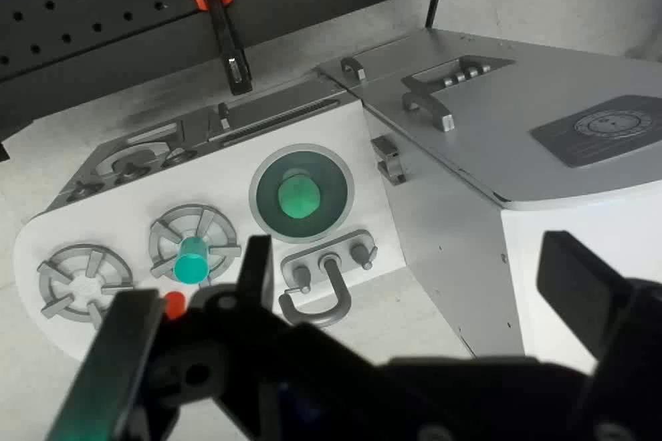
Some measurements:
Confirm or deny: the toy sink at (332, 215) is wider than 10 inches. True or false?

false

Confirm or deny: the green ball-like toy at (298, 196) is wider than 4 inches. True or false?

false

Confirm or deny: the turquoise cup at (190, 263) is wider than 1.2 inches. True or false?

true

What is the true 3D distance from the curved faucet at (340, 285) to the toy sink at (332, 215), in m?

I'd say 0.118 meters.

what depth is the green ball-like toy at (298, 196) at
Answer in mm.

Depth: 754 millimeters.

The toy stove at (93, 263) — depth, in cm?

It's 71.3 centimeters away.

